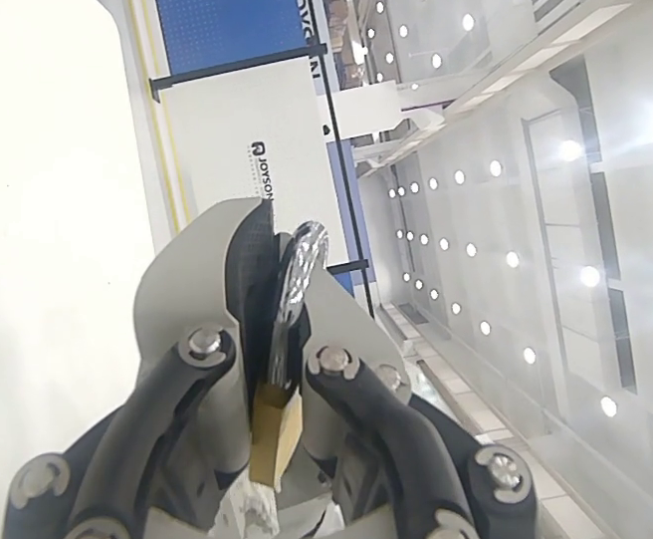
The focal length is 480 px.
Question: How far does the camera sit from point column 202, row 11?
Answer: 2.923 meters

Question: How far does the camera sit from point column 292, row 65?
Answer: 2.976 meters

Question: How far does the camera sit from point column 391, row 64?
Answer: 7.830 meters

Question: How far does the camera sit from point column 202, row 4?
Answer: 2.914 meters

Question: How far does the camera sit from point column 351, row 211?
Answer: 3.133 meters

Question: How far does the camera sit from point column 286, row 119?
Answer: 3.036 meters

